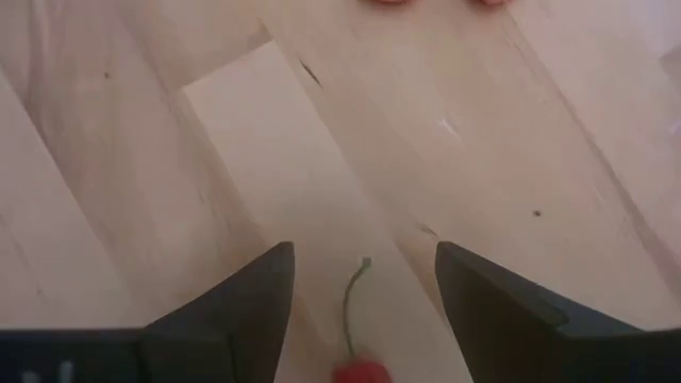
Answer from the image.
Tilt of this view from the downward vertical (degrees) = 8°
